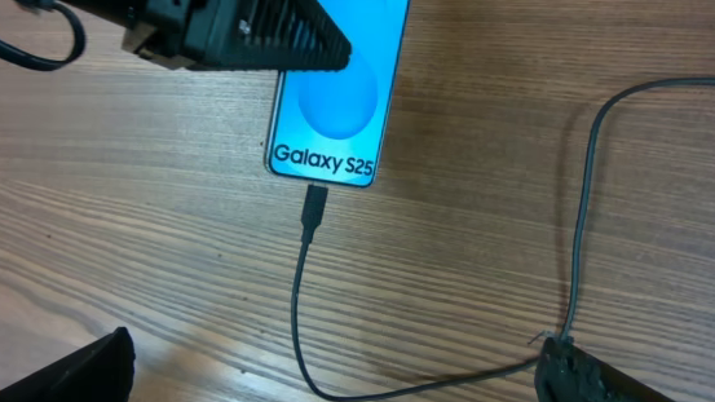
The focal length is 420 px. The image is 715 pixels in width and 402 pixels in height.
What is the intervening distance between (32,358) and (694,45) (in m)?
0.618

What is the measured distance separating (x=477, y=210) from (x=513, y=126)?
0.063m

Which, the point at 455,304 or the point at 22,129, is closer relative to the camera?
the point at 455,304

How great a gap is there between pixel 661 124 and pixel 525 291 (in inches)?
5.32

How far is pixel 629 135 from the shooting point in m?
0.277

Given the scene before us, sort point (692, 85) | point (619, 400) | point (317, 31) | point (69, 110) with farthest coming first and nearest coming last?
point (69, 110)
point (692, 85)
point (317, 31)
point (619, 400)

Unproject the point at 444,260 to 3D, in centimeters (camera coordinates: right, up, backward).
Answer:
(6.2, -4.3, -30.5)

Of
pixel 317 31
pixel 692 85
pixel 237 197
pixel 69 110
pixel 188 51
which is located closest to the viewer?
pixel 188 51

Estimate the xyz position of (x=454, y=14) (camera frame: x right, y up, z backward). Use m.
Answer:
(0.070, 0.135, -0.307)

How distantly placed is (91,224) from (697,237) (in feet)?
1.586

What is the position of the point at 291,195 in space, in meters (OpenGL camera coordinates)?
(-0.054, 0.004, -0.337)

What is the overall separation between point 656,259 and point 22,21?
606mm

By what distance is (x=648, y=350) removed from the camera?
0.271 meters

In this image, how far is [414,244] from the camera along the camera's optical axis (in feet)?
1.019

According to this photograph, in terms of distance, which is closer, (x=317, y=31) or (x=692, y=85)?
(x=317, y=31)

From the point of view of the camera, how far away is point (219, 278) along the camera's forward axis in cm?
35.3

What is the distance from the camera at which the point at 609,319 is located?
277 mm

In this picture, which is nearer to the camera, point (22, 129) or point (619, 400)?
point (619, 400)

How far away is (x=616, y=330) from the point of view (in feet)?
0.906

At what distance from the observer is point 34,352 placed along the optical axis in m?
0.409

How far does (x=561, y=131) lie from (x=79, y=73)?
1.427ft

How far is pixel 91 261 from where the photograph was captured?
1.282 ft

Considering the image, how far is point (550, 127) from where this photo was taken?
28.9cm
